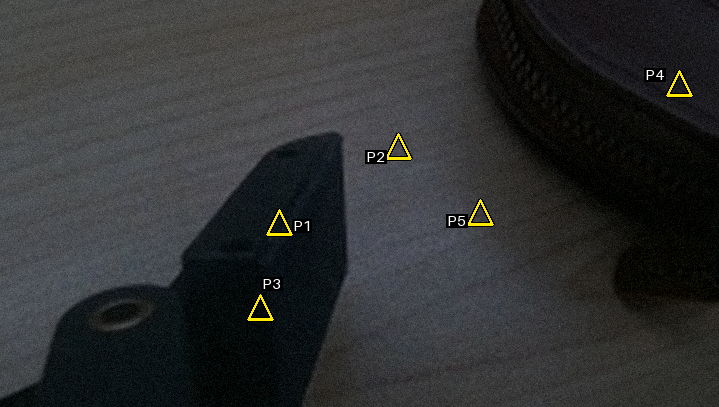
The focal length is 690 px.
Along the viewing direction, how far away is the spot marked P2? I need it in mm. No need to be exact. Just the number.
136
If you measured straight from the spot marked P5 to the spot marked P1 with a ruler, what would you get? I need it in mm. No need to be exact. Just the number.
61
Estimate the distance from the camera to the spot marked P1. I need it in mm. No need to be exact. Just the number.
77
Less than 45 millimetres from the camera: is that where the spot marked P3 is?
No
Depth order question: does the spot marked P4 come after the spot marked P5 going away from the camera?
No
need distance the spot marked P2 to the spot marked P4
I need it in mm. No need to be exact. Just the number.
55
